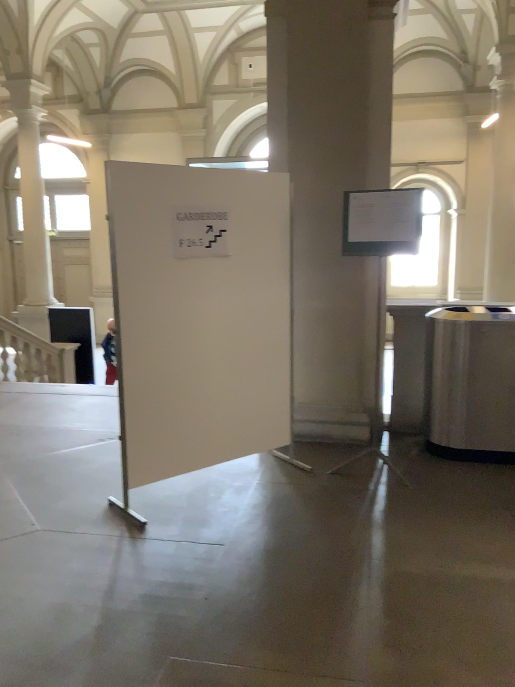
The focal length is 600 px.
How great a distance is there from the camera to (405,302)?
4951mm

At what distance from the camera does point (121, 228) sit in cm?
326

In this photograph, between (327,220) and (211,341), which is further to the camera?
(327,220)

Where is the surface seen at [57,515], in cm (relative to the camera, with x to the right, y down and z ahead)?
(-113, 97, 338)

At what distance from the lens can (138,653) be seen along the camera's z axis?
2251 millimetres

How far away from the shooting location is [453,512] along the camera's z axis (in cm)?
335

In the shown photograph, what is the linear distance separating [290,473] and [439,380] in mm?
1210

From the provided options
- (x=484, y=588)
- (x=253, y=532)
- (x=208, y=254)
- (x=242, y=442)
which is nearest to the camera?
(x=484, y=588)

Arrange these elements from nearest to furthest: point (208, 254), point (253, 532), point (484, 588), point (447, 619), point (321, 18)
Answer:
point (447, 619) → point (484, 588) → point (253, 532) → point (208, 254) → point (321, 18)

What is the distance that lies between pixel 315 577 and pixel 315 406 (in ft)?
6.44

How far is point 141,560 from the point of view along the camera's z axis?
2892 millimetres

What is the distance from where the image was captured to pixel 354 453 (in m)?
4.30

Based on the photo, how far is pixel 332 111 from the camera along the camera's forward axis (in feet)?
13.8

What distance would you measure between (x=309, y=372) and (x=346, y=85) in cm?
207

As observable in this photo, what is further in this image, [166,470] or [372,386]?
[372,386]

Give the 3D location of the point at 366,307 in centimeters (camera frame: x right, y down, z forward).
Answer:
(80, -26, 441)

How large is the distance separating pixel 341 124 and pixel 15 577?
11.3 ft

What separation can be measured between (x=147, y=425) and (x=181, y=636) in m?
1.31

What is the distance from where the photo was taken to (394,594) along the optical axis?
2.59 metres

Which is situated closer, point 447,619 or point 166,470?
point 447,619

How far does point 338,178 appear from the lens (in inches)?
169

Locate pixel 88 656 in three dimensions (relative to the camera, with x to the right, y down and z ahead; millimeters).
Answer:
(-631, 1166, 2241)

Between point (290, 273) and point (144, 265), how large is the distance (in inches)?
57.8
